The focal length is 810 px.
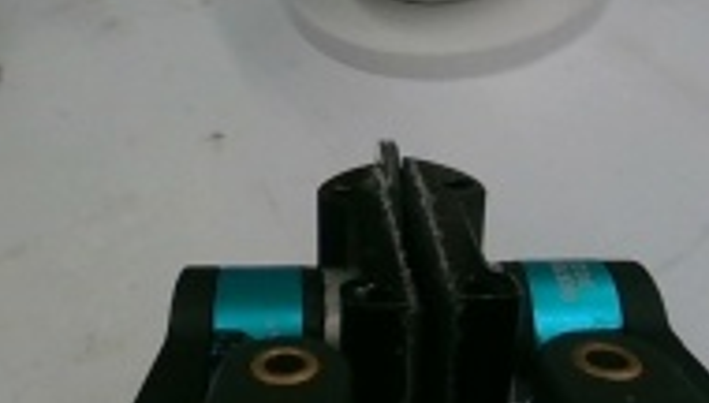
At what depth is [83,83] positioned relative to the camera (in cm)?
41.5

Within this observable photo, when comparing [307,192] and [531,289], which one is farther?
[307,192]

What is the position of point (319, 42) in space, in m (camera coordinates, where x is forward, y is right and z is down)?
(0.402, -0.018, -0.078)

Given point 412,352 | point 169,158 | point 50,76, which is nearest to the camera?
point 412,352

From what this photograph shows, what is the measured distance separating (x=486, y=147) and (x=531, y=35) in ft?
0.204

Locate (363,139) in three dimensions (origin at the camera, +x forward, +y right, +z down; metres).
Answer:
(0.356, 0.004, -0.027)

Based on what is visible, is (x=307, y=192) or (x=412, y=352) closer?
(x=412, y=352)

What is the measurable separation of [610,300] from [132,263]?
266 mm

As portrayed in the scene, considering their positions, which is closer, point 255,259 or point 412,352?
point 412,352

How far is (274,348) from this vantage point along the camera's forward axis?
2.87 inches

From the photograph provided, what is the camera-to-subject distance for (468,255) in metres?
0.089

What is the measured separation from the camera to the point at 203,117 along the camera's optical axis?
382 mm

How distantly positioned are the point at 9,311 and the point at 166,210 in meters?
0.075

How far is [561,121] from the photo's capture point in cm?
34.7

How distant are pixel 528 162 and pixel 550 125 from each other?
0.024 meters

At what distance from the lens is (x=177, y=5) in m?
0.452

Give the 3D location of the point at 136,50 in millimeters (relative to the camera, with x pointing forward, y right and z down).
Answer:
(429, -117, -81)

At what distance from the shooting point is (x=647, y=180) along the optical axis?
0.318m

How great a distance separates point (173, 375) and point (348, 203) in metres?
0.036

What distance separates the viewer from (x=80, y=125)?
0.391 meters

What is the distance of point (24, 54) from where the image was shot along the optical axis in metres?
0.442

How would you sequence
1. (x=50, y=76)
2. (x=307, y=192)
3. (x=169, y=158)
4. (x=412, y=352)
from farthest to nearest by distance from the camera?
(x=50, y=76) → (x=169, y=158) → (x=307, y=192) → (x=412, y=352)

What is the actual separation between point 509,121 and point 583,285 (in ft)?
0.886
